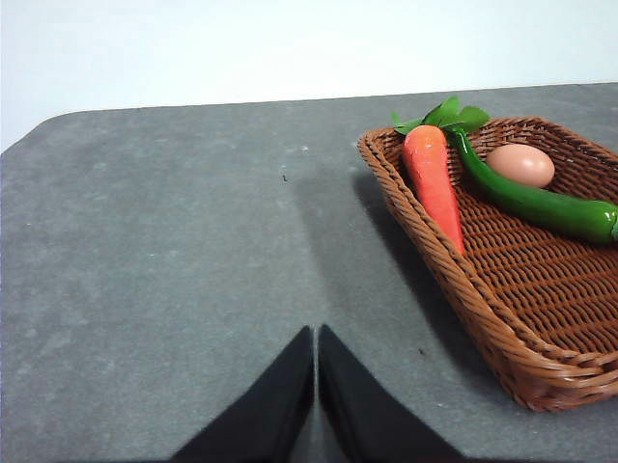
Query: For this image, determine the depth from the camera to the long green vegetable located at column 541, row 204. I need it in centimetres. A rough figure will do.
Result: 35
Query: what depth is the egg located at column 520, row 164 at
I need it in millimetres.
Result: 389
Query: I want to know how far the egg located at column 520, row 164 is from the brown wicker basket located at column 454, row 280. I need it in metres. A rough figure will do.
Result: 0.21
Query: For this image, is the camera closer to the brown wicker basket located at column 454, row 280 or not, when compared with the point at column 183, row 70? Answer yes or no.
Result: Yes.
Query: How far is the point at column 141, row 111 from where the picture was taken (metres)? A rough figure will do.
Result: 0.69
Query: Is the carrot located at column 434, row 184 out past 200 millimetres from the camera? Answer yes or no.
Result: Yes.
